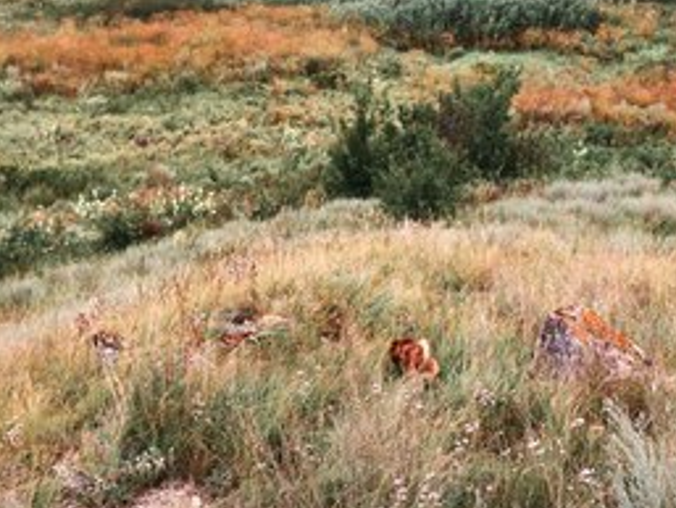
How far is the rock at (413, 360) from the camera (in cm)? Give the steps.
Edges: (387, 366), (439, 366)
Real span: about 26.6 cm
Span in the image = 439 - 387 = 52 px
Focal length: about 1050 px
Depth = focal length * real span / span in the image = 1050 * 26.6 / 52 = 537.1 cm
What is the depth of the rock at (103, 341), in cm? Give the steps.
Edges: (76, 319), (121, 355)
Real span: about 30.7 cm
Span in the image = sqrt((121 - 76)^2 + (355 - 319)^2) = 58 px
Depth = focal length * real span / span in the image = 1050 * 30.7 / 58 = 555.8 cm
